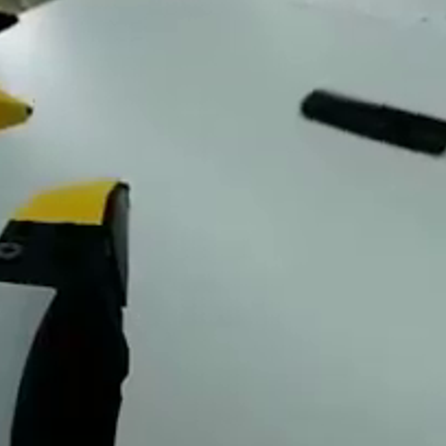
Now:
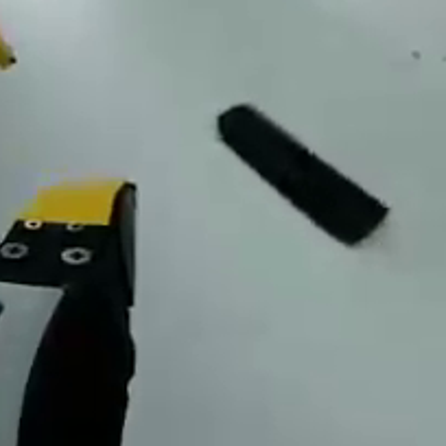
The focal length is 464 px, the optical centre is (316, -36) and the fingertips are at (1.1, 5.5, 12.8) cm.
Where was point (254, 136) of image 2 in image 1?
[332, 108]
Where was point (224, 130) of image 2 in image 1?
[308, 110]
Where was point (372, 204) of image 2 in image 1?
[441, 124]
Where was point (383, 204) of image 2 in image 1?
out of view
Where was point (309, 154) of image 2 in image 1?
[377, 106]
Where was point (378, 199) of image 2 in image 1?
[444, 119]
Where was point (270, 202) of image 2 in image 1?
[357, 147]
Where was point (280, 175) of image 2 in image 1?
[363, 127]
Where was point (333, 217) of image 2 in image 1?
[413, 140]
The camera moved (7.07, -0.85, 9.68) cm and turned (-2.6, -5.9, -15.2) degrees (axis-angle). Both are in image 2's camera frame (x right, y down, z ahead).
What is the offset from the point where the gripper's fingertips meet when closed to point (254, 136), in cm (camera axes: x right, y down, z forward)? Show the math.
Match in image 1: (332, 108)
Lens distortion: large, but it has little effect on this depth
Without the rotation = (332, 108) rotated by (2.6, 5.9, 15.2) degrees = (344, 91)
Shift in x = 344 - 254 = 90 px
Pixels from centre = 344 - 316 = 28 px
Depth = (focal length * move right - pixels from centre * move ahead) / shift = (464 * 7.07 - 28 * 9.68) / 90 = (3280.48 - 271.04) / 90 = 3009.44 / 90 = 33.4 cm
Right of the camera ≈ -4.7 cm
Down from the camera ≈ 13.1 cm
Offset = (right, down, depth) - fingertips = (-4.7, 13.1, 33.4) - (1.1, 5.5, 12.8) = (-5.8, 7.6, 20.6) cm
Is that point where the fingertips would close? no
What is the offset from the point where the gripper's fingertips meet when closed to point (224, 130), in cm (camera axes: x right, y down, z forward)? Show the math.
Match in image 1: (308, 110)
Lens distortion: large, but it has little effect on this depth
Without the rotation = (308, 110) rotated by (2.6, 5.9, 15.2) degrees = (320, 86)
Shift in x = 320 - 224 = 96 px
Pixels from centre = 320 - 316 = 4 px
Depth = (focal length * move right - pixels from centre * move ahead) / shift = (464 * 7.07 - 4 * 9.68) / 96 = (3280.48 - 38.72) / 96 = 3241.76 / 96 = 33.8 cm
Right of the camera ≈ -7.2 cm
Down from the camera ≈ 12.8 cm
Offset = (right, down, depth) - fingertips = (-7.2, 12.8, 33.8) - (1.1, 5.5, 12.8) = (-8.3, 7.3, 21.0) cm
Is that point where the fingertips would close? no
